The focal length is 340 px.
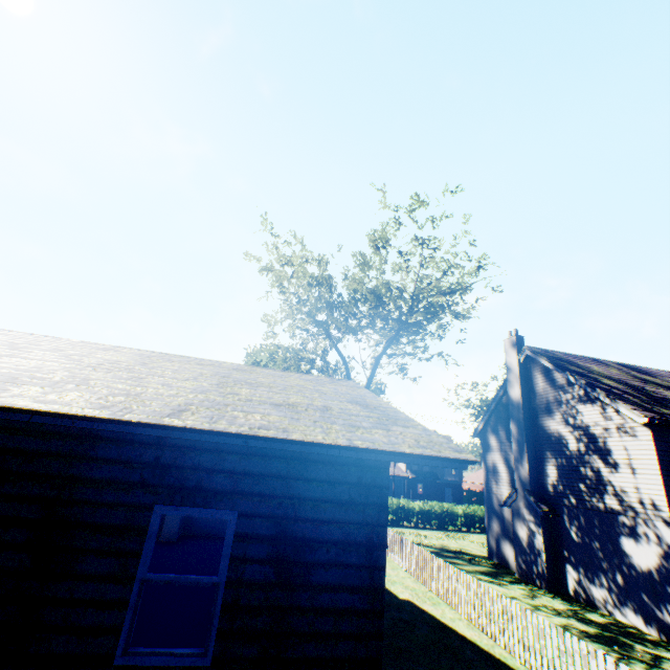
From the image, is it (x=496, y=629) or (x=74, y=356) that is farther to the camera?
(x=496, y=629)

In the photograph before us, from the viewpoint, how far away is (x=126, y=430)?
3.40m

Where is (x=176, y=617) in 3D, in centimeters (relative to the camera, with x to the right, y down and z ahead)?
(-328, 583, 692)

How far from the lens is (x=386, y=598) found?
11883 mm

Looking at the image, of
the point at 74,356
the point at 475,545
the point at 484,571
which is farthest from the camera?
the point at 475,545

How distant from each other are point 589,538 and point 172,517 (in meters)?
16.7

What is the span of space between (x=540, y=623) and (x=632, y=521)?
7.31 metres

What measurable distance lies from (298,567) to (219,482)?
1519 millimetres

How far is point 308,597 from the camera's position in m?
4.27

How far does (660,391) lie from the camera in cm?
1567

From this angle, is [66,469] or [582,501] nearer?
[66,469]

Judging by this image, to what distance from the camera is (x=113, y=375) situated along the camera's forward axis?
5414 millimetres

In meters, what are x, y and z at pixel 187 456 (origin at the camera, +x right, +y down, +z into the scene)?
(-1.98, 1.64, 4.52)

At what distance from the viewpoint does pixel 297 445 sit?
3.69m

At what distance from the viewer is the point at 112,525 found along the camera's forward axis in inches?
162

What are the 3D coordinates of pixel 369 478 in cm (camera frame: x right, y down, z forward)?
(50, 211, 490)

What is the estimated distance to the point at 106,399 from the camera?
3.94 m

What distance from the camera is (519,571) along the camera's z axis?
1622cm

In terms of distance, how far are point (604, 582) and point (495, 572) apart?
5023 mm

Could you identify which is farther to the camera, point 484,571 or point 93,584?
point 484,571

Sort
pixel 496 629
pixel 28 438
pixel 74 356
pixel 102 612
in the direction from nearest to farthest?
1. pixel 102 612
2. pixel 28 438
3. pixel 74 356
4. pixel 496 629

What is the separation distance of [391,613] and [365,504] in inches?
347

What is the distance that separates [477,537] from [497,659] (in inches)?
783
